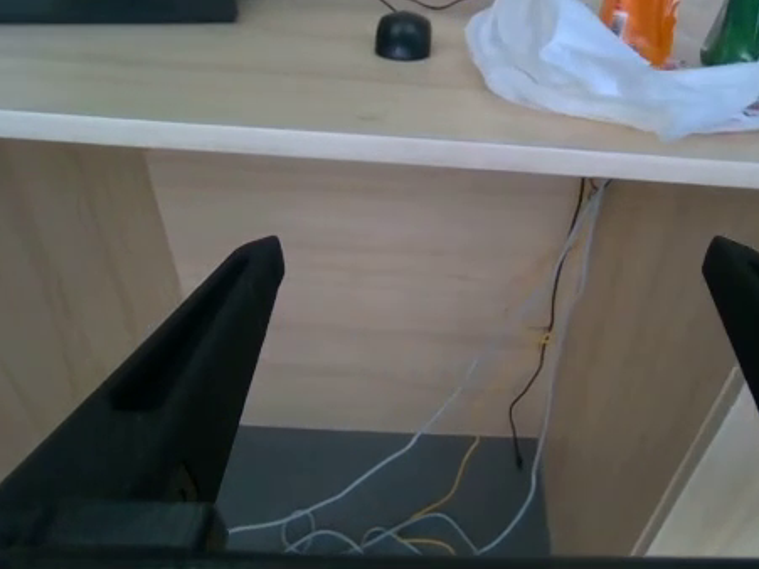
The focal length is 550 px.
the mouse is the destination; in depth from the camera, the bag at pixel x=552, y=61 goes farther
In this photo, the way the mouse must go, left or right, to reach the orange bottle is right.
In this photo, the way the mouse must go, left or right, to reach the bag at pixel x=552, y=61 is right.
